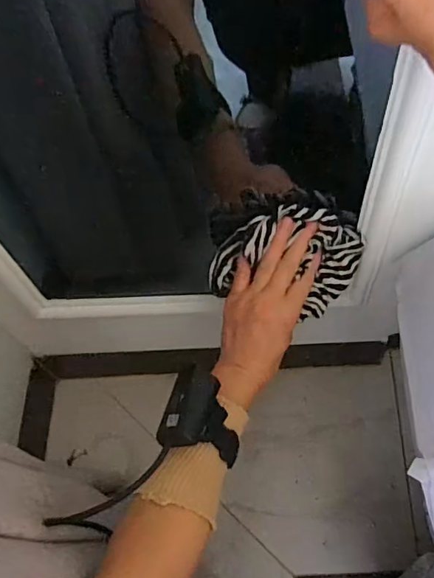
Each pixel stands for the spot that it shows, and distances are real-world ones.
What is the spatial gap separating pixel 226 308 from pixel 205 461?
0.160 metres

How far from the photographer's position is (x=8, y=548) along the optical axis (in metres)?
0.279

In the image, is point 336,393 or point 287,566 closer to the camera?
point 287,566

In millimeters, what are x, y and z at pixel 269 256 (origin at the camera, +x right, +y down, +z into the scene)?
(53, -30, 481)

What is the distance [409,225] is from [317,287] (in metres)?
0.113

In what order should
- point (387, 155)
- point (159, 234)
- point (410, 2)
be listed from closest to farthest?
1. point (410, 2)
2. point (387, 155)
3. point (159, 234)

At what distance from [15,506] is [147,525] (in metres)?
0.091

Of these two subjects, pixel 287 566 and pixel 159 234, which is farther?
pixel 159 234

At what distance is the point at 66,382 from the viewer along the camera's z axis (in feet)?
2.649

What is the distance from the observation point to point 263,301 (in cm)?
47.8

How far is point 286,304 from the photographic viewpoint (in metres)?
0.478

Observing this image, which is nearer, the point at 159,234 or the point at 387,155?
the point at 387,155

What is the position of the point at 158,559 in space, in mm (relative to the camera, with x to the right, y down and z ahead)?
(-43, 195, 330)

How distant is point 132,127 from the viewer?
2.408 feet

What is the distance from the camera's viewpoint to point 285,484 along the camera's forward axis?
705 mm

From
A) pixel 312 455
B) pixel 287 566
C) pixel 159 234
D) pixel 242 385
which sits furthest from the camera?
pixel 159 234

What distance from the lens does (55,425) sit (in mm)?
776

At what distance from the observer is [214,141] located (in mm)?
637

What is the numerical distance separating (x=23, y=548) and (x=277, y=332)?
28.1cm

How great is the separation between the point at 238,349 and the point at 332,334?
301mm

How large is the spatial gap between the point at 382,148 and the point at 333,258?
11.8 cm

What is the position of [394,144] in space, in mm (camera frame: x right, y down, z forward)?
(146, -115, 411)

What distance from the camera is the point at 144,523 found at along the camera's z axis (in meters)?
0.347
